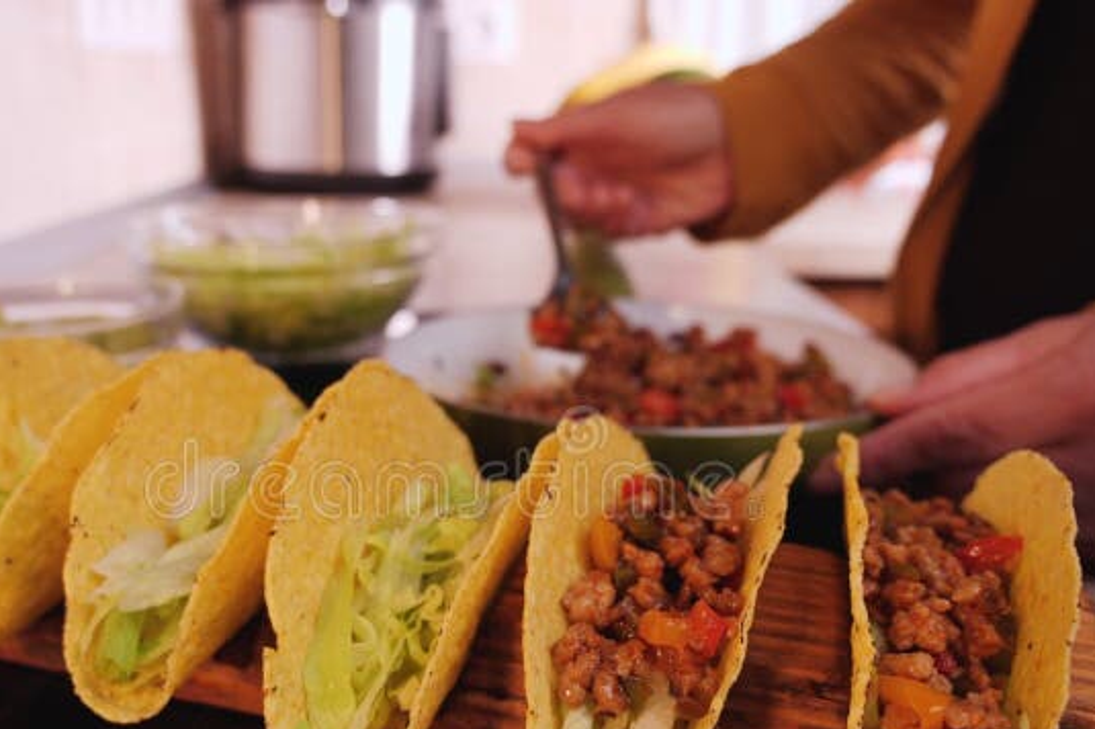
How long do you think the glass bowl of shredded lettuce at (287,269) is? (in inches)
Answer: Around 6.1 inches.
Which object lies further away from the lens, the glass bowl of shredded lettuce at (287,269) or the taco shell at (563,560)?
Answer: The glass bowl of shredded lettuce.
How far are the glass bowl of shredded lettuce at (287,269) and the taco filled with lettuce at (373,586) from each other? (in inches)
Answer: Around 13.3 inches.
